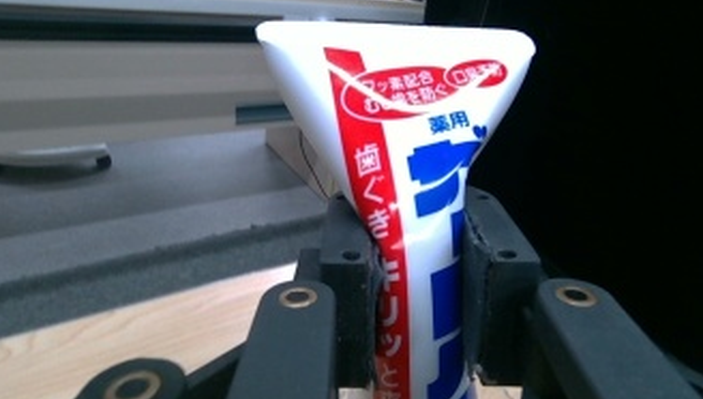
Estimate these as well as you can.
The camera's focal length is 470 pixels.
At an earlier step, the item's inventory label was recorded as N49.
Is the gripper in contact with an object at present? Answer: Yes, it is.
distance the point at (511, 252) and the point at (200, 168)
Use centimetres. Number only. Answer: 191.2
Which sits further from the lens, the point at (511, 252) or the point at (58, 104)? Answer: point at (58, 104)
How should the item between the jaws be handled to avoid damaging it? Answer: Hold it with gentle, steady pressure so that its contents are not squeezed out.
What's the 3D distance the tube at (421, 209) to the point at (208, 301) in centimetres? Number only. Answer: 38.1
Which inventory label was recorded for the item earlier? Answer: N49
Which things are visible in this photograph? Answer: A toothpaste tube, black gripper jaws, a light wood-grain surface, a grey floor and pale furniture are visible.
